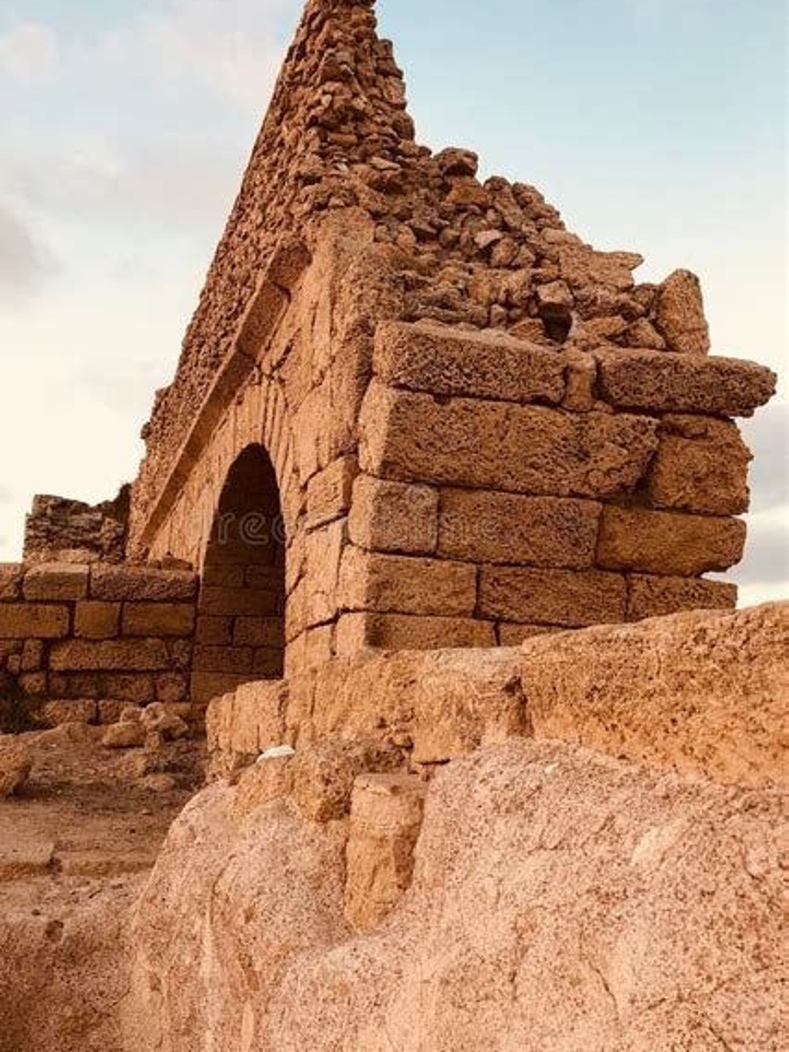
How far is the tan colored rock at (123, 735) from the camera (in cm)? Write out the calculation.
Endpoints: (101, 738), (146, 733)
Actual size: about 35.2 cm
Apparent size = sqrt((146 - 101)^2 + (738 - 733)^2) = 45 px
Focal length: about 1030 px
Distance = focal length * actual size / apparent size = 1030 * 35.2 / 45 = 805.7 cm
